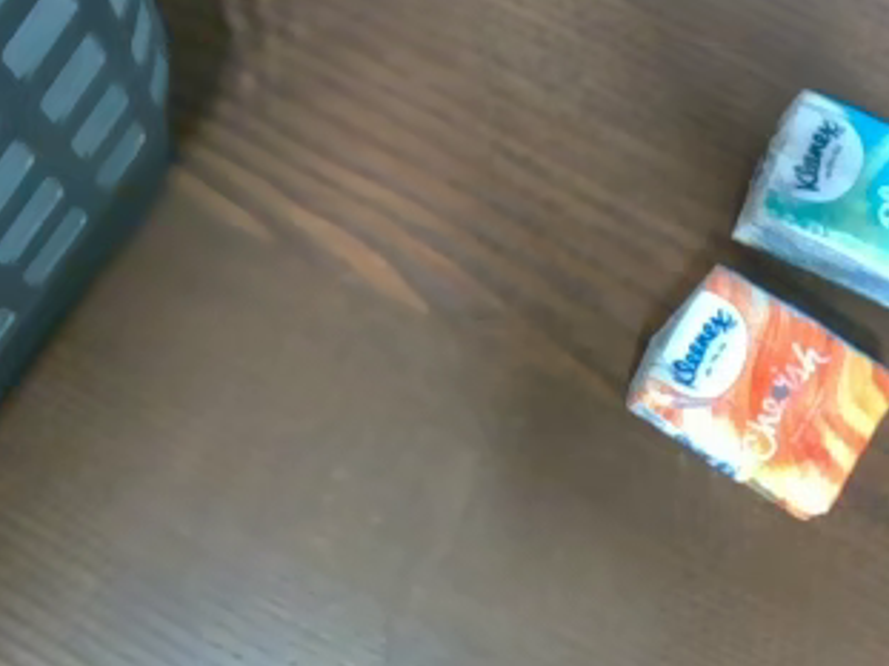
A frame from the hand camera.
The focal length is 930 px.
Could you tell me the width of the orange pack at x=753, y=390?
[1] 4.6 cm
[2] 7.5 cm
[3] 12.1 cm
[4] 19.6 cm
[2]

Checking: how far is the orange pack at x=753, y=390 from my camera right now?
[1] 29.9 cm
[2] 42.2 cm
[1]

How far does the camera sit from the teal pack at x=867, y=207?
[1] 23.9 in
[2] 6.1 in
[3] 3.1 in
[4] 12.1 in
[4]

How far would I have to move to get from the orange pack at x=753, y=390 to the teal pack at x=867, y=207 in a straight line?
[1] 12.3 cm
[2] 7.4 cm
[2]

